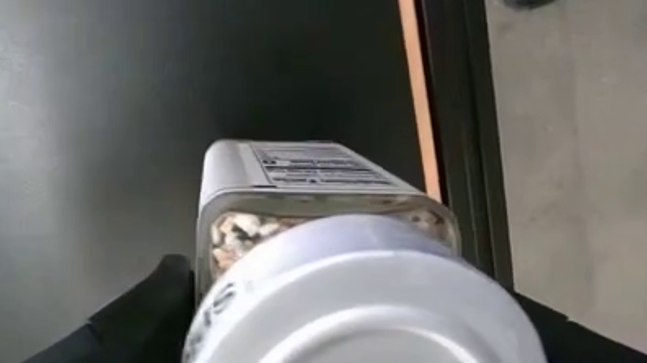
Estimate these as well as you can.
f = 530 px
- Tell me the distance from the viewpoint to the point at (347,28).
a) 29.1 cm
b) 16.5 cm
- b
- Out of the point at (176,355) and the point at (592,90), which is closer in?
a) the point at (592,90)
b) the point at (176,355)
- b
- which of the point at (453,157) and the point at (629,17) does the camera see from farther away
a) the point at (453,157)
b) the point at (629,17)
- b
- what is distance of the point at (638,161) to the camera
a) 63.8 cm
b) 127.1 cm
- b
